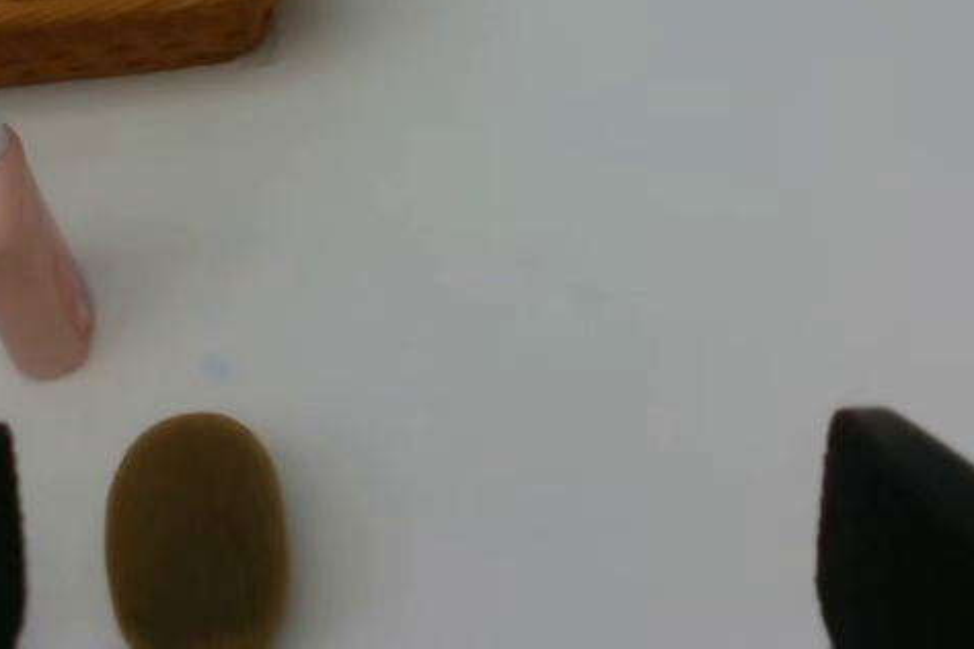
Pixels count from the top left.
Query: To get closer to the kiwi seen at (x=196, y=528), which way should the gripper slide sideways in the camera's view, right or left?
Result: left
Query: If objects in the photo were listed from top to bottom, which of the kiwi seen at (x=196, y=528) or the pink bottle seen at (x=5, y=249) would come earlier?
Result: the pink bottle
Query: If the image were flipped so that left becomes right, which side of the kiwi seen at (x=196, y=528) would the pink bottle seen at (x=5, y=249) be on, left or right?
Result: right
